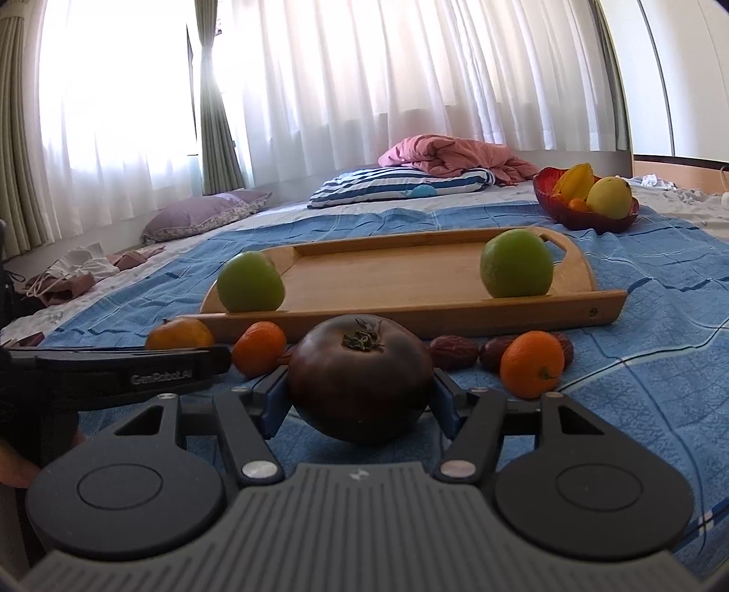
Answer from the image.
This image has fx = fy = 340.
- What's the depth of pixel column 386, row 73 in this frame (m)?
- roughly 1.51 m
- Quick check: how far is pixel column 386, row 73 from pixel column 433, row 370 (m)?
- roughly 1.81 m
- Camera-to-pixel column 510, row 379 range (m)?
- roughly 0.16 m
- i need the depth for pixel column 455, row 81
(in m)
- roughly 1.50 m
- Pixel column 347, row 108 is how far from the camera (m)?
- roughly 1.64 m
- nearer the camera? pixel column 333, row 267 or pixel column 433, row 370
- pixel column 433, row 370
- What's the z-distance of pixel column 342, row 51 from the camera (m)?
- roughly 1.50 m
